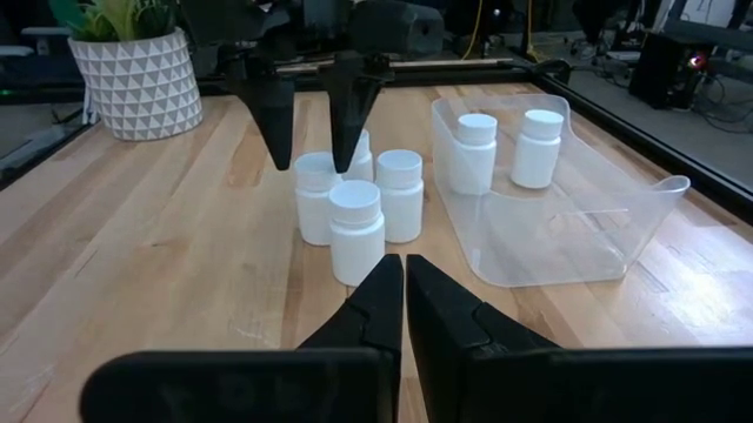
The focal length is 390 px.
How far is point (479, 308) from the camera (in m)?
0.072
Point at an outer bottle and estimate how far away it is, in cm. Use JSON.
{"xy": [398, 162], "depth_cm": 29.7}
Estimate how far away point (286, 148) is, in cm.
31.3
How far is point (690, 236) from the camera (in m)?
0.326
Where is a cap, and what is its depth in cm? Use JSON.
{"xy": [354, 195], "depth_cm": 25.9}
